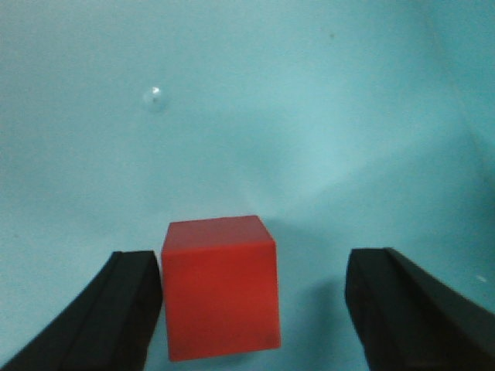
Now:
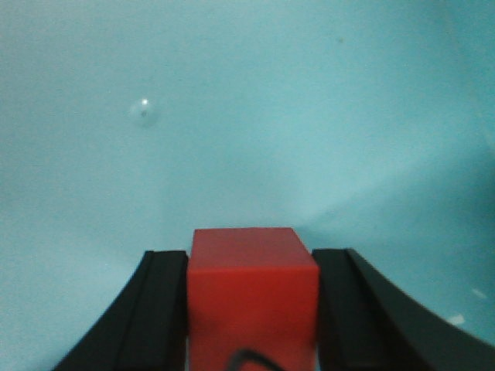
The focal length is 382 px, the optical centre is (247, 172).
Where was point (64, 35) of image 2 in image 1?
[83, 29]
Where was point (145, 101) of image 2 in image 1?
[156, 90]
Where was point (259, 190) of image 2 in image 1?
[260, 171]
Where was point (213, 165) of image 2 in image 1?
[218, 148]
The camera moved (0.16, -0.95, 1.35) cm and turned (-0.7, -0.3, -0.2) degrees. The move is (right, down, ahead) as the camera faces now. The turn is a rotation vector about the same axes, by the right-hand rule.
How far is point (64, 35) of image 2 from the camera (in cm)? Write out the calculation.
Match in image 1: (83, 29)
Lens distortion: small
With the camera's turn undone = (83, 29) rotated by (0.7, 0.3, 0.2) degrees = (85, 23)
Disparity in x = 85 − 64 = 21 px
Pixels from centre = 85 − 247 = -162 px
Depth = (focal length × move right − pixels from centre × move ahead) ÷ disparity = (382 × 0.16 − (-162) × 1.35) ÷ 21 = (61.12 − (-218.7)) ÷ 21 = 279.82 ÷ 21 = 13.3 cm
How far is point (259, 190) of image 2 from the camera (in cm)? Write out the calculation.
Match in image 1: (260, 171)
Lens distortion: small
With the camera's turn undone = (260, 171) rotated by (0.7, 0.3, 0.2) degrees = (262, 166)
Disparity in y = 166 − 190 = -24 px
Pixels from centre = 166 − 172 = -6 px
Depth = (focal length × move down − pixels from centre × move ahead) ÷ disparity = (382 × (-0.95) − (-6) × 1.35) ÷ (-24) = (-362.9 − (-8.1)) ÷ (-24) = -354.8 ÷ (-24) = 14.8 cm
